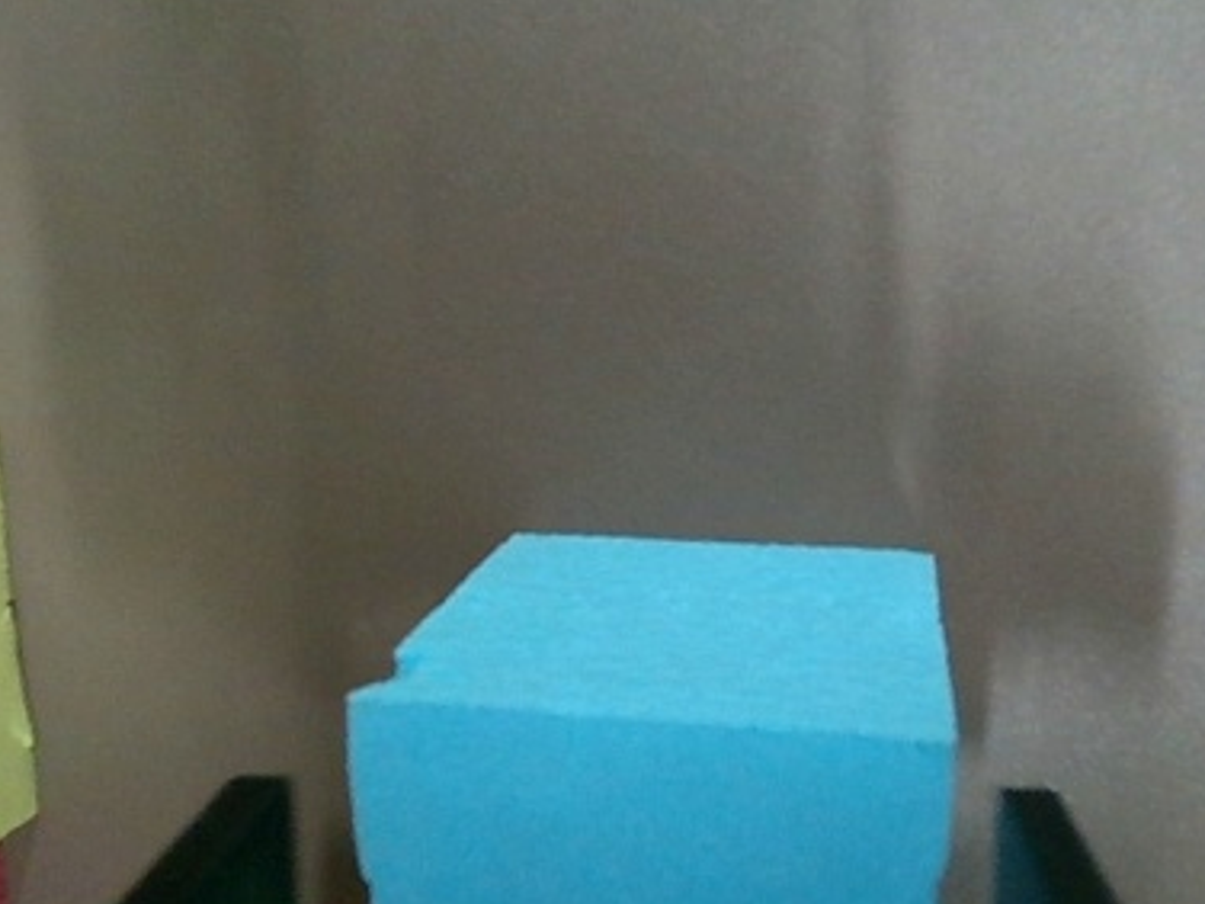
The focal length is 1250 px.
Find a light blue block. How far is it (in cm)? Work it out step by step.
Position in the image: (655, 761)
Endpoints: (360, 839), (947, 839)
Size in pixels = 947 - 360 = 587 px
Actual size ~ 5.5 cm
Distance = focal length * actual size / size in pixels = 1250 * 5.5 / 587 = 11.7 cm
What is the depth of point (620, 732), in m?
0.11
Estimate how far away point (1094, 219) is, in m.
0.16
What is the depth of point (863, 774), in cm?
11.2
